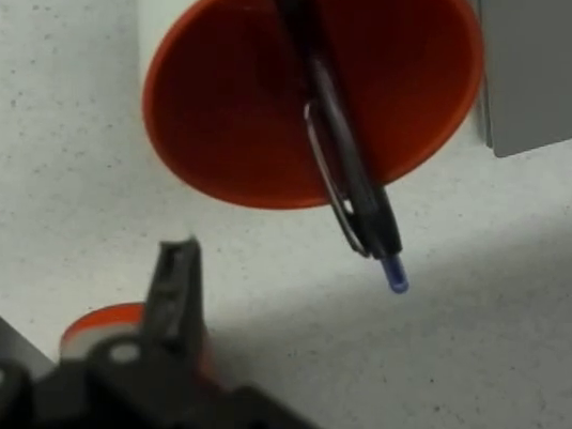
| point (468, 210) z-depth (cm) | 39 |
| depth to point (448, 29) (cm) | 19 |
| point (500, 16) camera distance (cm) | 27 |
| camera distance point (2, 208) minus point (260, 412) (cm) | 25 |
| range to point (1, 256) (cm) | 37 |
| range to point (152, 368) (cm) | 11 |
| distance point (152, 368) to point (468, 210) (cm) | 30 |
